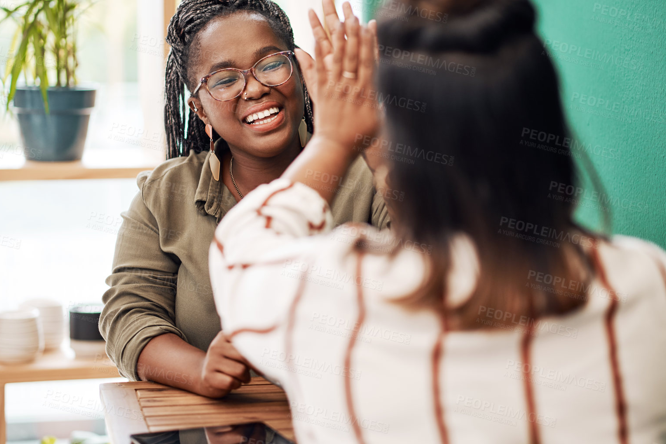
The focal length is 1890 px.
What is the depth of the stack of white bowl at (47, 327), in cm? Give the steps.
Edge pixels: (44, 298), (44, 350)
Actual size ≈ 8.8 cm
Apparent size = 350 - 298 = 52 px
Depth = focal length · actual size / apparent size = 1890 · 8.8 / 52 = 319.8 cm
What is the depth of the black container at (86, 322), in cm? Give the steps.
Edge pixels: (87, 304), (87, 340)
Actual size ≈ 6.1 cm
Apparent size = 340 - 304 = 36 px
Depth = focal length · actual size / apparent size = 1890 · 6.1 / 36 = 320.2 cm
